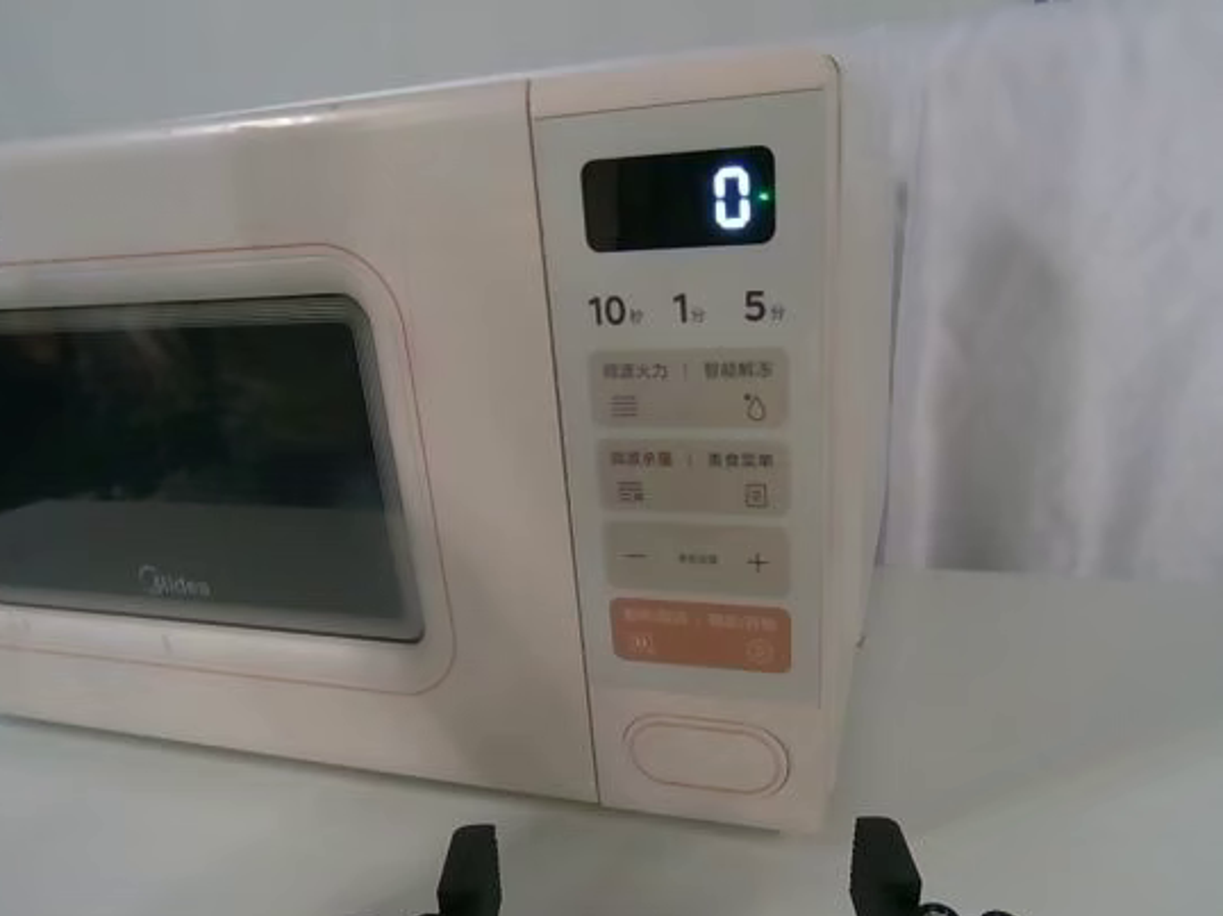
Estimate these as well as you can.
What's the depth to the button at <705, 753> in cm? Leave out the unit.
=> 30.5
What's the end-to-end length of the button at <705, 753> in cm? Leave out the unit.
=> 5.6
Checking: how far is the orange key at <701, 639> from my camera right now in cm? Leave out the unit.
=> 28.8
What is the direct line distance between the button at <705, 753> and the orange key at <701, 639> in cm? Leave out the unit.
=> 4.4
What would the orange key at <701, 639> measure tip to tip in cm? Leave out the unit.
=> 5.8
